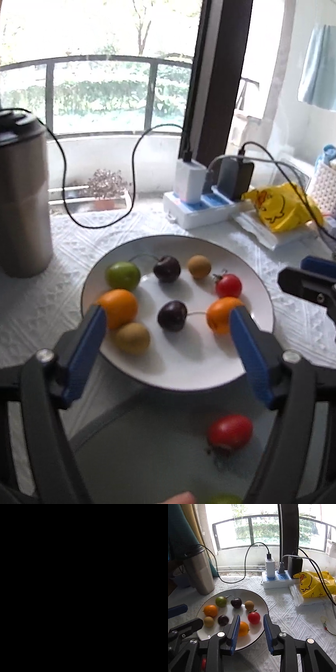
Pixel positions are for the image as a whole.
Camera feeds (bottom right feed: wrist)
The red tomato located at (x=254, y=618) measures 27 mm across.
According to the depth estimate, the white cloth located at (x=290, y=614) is 214 mm from the camera.
